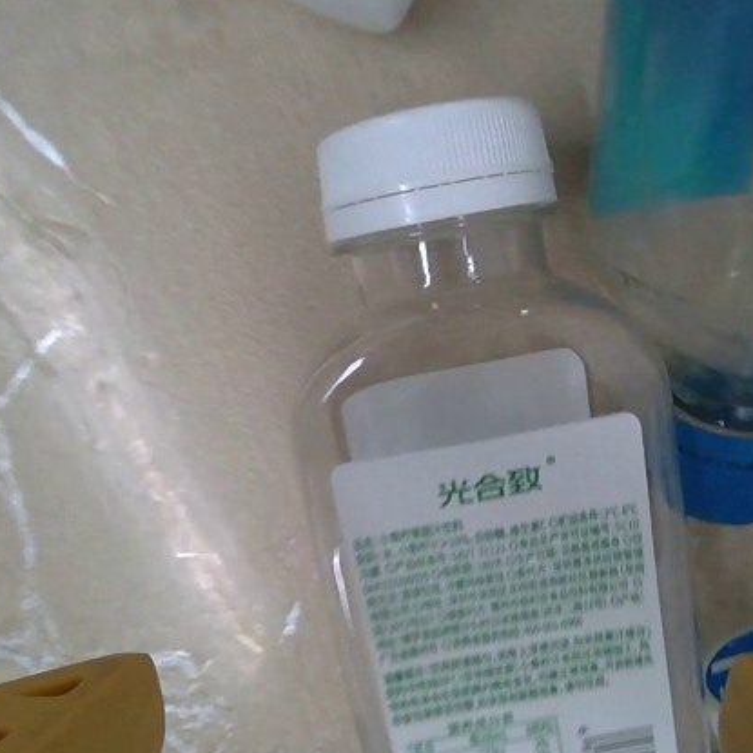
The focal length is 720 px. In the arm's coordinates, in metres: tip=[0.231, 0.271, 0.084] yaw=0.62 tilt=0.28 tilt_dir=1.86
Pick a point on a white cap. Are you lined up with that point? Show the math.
White cap: at (434, 162)
Spot straight below the gripper: (426, 589)
Offset right in the image ~ 0.002 m
Offset up in the image ~ 0.070 m
Image right, in the arm's axes = (cos(yaw), sin(yaw)) = (cos(0.62), sin(0.62)) = (0.814, 0.581)
Image up, in the arm's axes = (-sin(yaw), cos(yaw)) = (-0.581, 0.814)
Move = offset right * image right + offset up * image up = 0.002 * (0.814, 0.581) + 0.070 * (-0.581, 0.814) = (-0.039, 0.058) m
New position = tip + move = (0.231, 0.271) + (-0.039, 0.058) = (0.192, 0.329) m
Length of the move = sqrt((-0.039)**2 + 0.058**2) = 0.070 m
Lined up (within 0.02 m)? 0.070 >= 0.02, so no
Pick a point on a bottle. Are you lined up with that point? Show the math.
Bottle: at (487, 447)
Spot straight below the gripper: (426, 589)
Offset right in the image ~ 0.010 m
Offset up in the image ~ 0.026 m
Image right, in the arm's axes = (cos(yaw), sin(yaw)) = (cos(0.62), sin(0.62)) = (0.814, 0.581)
Image up, in the arm's axes = (-sin(yaw), cos(yaw)) = (-0.581, 0.814)
Move = offset right * image right + offset up * image up = 0.010 * (0.814, 0.581) + 0.026 * (-0.581, 0.814) = (-0.007, 0.027) m
New position = tip + move = (0.231, 0.271) + (-0.007, 0.027) = (0.224, 0.298) m
Length of the move = sqrt((-0.007)**2 + 0.027**2) = 0.028 m
Lined up (within 0.02 m)? 0.028 >= 0.02, so no
